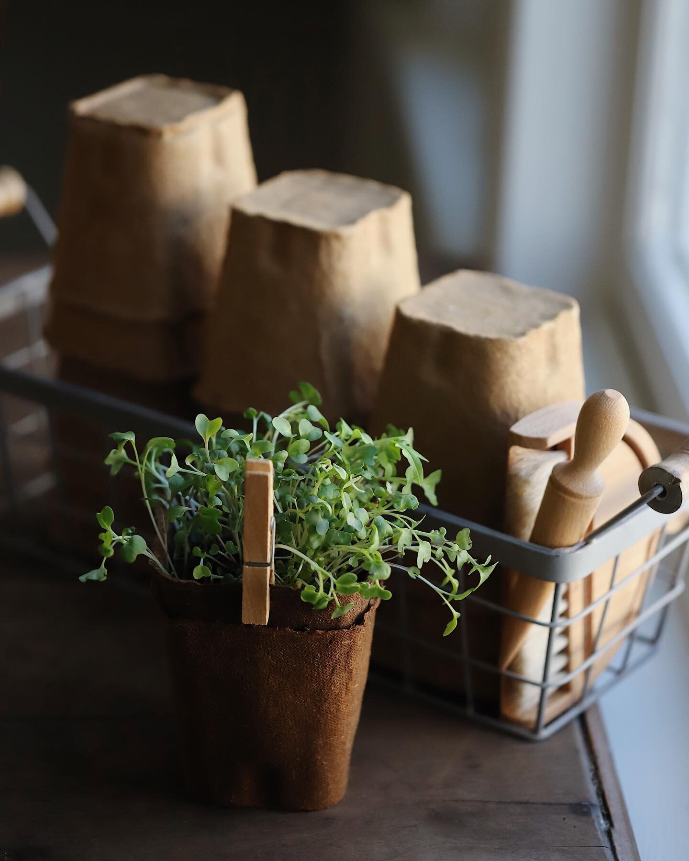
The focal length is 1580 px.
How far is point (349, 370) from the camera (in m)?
0.801
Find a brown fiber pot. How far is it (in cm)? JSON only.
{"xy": [265, 694], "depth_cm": 68.7}
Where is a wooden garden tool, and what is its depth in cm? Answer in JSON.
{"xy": [562, 531], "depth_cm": 70.0}
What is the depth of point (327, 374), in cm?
79.6
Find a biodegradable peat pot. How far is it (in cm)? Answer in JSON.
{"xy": [310, 291], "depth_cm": 79.0}
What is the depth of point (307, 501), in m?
0.671
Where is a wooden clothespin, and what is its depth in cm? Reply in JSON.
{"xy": [258, 542], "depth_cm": 63.3}
